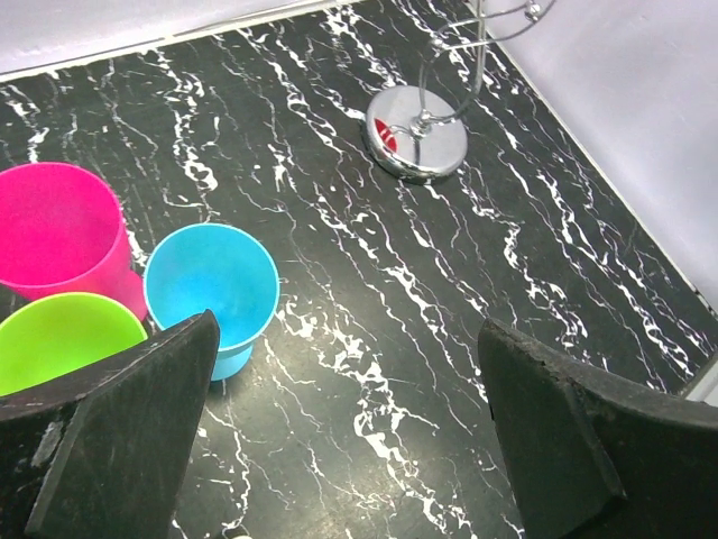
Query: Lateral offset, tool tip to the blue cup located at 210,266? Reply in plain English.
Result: 4 inches to the left, more or less.
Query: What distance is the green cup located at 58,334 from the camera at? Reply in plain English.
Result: Approximately 10 inches.
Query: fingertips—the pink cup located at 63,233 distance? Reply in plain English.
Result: The gap is 11 inches.
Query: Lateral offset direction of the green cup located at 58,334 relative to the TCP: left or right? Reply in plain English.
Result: That's left.
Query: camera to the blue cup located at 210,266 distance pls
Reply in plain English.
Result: The depth is 13 inches.
